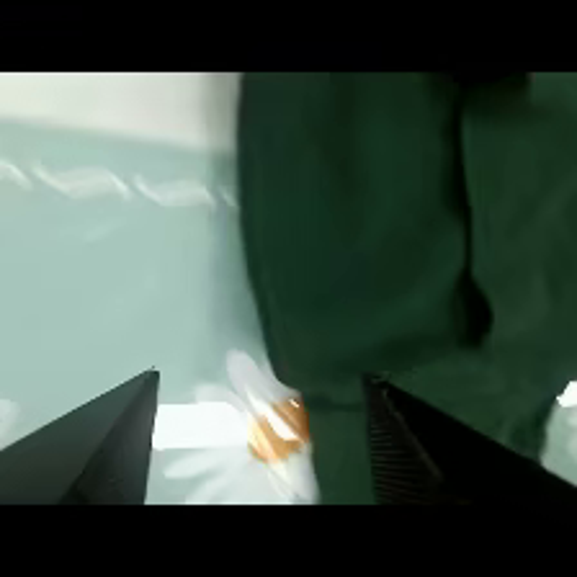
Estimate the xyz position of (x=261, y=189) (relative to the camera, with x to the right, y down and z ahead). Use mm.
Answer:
(-3, -43, 246)

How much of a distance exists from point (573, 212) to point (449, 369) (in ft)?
0.35

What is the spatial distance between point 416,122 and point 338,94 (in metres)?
0.04

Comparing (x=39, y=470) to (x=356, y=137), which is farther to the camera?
(x=356, y=137)

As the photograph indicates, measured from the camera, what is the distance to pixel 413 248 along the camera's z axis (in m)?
0.29

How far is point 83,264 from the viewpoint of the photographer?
0.729ft

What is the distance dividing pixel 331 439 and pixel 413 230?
0.11 metres

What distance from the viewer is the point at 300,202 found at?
257 millimetres

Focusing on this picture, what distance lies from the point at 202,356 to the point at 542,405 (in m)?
0.24

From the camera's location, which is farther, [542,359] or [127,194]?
[542,359]

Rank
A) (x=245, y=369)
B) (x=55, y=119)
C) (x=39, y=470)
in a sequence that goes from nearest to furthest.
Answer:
(x=39, y=470) → (x=55, y=119) → (x=245, y=369)

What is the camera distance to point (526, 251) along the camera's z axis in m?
0.33

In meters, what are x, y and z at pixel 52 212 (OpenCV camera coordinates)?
(-0.074, -0.029, 0.211)

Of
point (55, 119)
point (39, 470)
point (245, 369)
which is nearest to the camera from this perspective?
point (39, 470)

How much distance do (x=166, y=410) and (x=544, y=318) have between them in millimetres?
218

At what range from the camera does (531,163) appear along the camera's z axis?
0.31m

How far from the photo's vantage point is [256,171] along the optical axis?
0.24 metres

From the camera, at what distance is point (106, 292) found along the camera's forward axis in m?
0.23

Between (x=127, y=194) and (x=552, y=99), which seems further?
(x=552, y=99)

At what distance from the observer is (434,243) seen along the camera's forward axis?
299 millimetres

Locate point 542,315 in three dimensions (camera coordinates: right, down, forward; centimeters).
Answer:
(15.2, 0.9, 34.4)

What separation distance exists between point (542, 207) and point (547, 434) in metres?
0.17

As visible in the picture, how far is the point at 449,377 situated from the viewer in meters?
0.34
